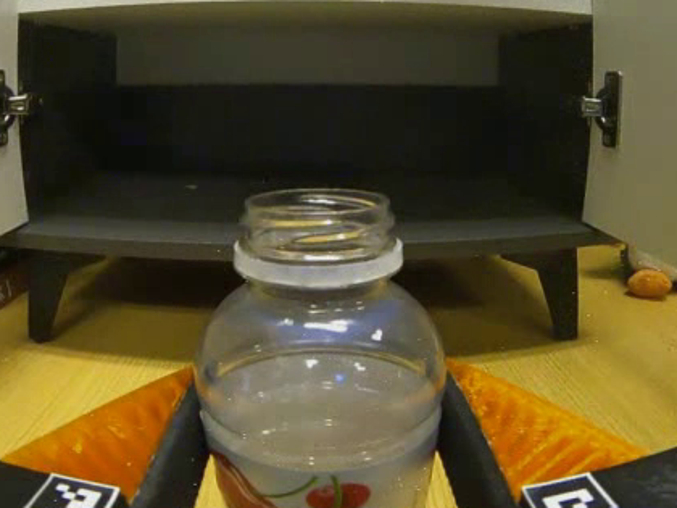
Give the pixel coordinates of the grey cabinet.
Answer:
(307, 8)

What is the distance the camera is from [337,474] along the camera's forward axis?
10.5cm

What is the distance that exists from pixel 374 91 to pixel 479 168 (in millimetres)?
169

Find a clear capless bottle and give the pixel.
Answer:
[319,421]

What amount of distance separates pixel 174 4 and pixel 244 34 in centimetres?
24.4

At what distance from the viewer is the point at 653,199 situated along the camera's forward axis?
0.985ft

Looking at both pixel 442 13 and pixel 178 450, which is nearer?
pixel 178 450

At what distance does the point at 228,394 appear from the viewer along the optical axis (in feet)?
0.362

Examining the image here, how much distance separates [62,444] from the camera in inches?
4.21

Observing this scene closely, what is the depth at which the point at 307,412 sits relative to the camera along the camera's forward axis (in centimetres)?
10.5

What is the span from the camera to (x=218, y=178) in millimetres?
557

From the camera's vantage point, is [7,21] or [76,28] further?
[76,28]

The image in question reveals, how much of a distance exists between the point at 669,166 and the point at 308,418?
0.293 metres

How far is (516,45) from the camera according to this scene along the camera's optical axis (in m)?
0.494

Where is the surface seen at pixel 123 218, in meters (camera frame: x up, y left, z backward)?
(0.027, 0.178, -0.407)

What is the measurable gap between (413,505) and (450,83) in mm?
555

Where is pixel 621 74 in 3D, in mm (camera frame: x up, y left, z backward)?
(134, -204, -312)

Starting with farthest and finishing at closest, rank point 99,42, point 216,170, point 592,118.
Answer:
point 216,170
point 99,42
point 592,118

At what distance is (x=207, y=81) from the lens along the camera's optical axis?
55.2 centimetres
